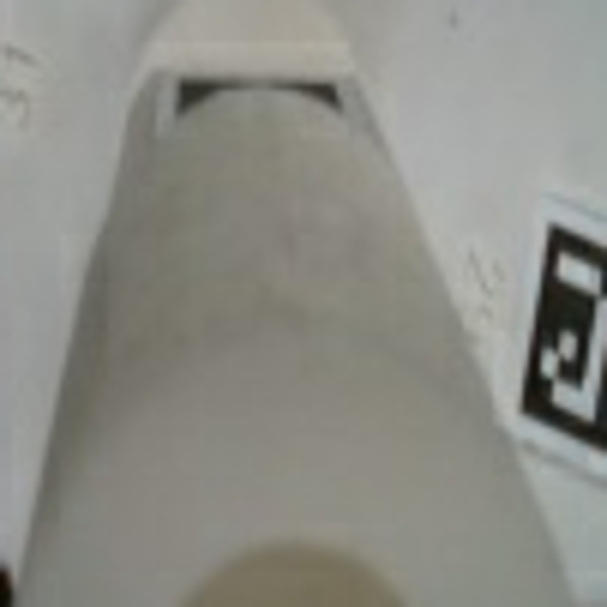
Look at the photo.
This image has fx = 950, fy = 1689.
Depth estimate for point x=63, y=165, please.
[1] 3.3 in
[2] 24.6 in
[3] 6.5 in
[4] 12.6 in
[3] 6.5 in
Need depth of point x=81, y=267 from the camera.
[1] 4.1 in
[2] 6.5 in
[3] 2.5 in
[2] 6.5 in
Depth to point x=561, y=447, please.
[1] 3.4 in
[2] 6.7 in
[2] 6.7 in
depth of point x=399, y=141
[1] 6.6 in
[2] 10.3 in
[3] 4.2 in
[1] 6.6 in
